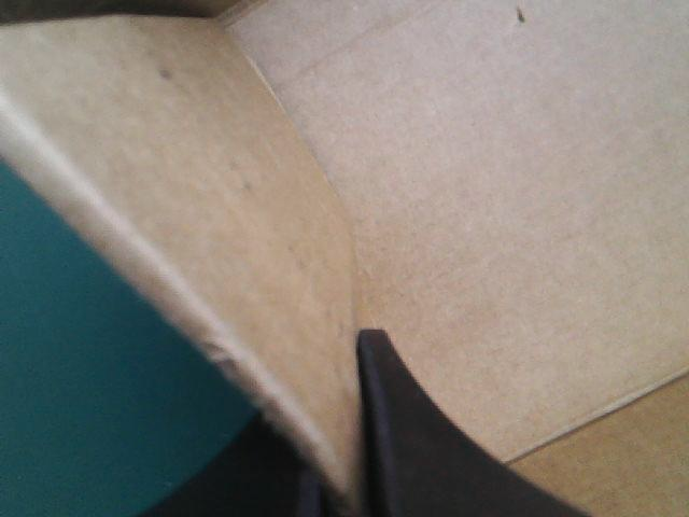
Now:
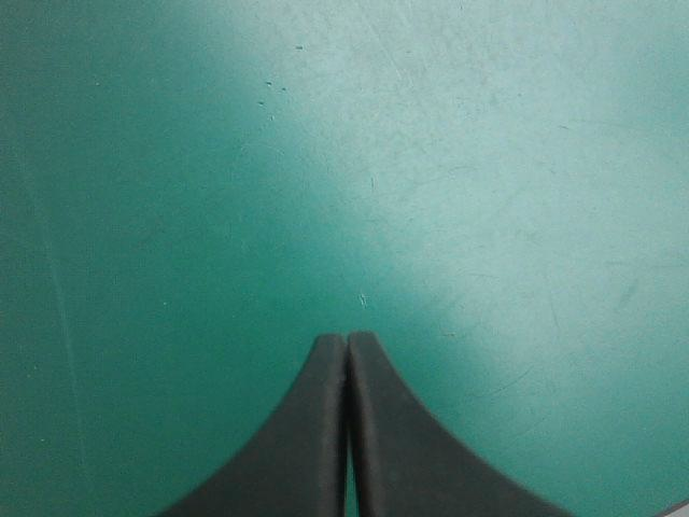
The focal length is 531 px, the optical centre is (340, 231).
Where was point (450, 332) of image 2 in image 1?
out of view
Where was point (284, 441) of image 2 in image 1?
on the gripper
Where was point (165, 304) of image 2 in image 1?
out of view
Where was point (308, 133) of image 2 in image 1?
out of view
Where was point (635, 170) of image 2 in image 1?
out of view
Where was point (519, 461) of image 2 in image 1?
out of view
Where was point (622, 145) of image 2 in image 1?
out of view
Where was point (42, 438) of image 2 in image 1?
out of view
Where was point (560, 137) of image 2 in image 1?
out of view
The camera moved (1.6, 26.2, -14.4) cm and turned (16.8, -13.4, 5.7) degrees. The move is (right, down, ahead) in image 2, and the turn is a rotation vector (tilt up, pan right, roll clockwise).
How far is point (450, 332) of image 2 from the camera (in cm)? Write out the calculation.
Match in image 1: out of view, so can't triangulate
Estimated depth: about 29.0 cm
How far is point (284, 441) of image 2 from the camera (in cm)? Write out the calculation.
Match in image 1: it moves with the camera, so can't triangulate
Estimated depth: about 7.6 cm
